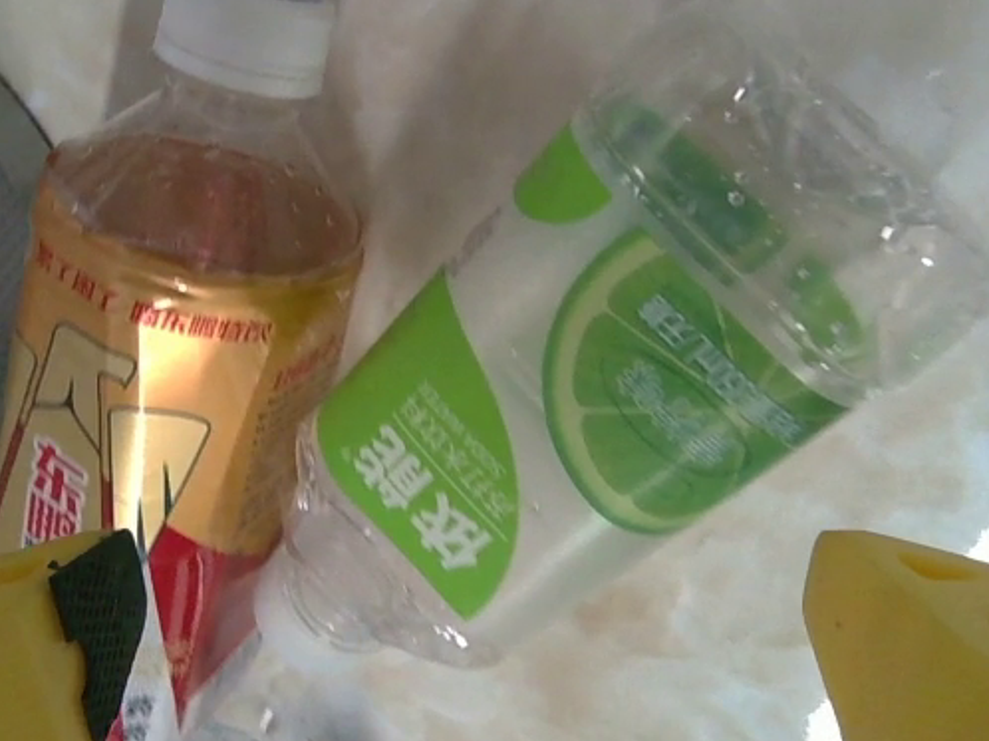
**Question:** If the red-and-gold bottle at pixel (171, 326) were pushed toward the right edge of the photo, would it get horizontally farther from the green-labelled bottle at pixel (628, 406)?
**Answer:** no

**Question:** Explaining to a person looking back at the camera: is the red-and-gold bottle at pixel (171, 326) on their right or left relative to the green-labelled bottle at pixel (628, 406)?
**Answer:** right

